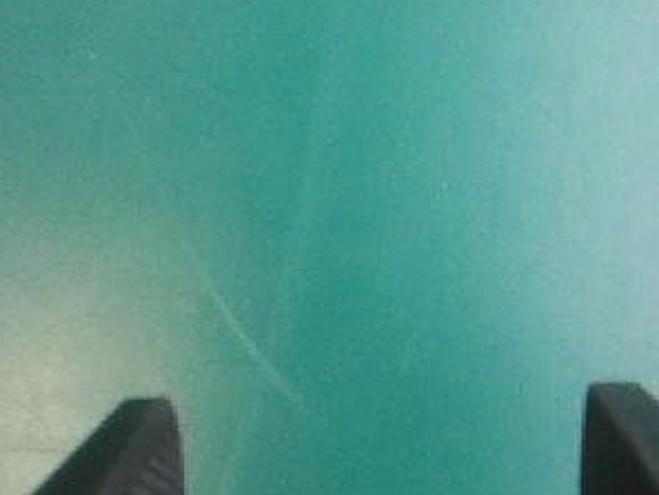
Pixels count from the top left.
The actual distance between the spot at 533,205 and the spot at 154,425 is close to 20 centimeters.
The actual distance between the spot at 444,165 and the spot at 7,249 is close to 12 centimeters.
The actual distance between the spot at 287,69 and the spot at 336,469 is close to 11 centimeters.
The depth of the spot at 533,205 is 29 centimeters.
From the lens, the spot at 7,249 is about 31 centimeters away.
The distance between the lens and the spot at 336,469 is 29 centimeters.
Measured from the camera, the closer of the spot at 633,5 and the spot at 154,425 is the spot at 154,425.
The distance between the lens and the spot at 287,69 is 30 centimeters.
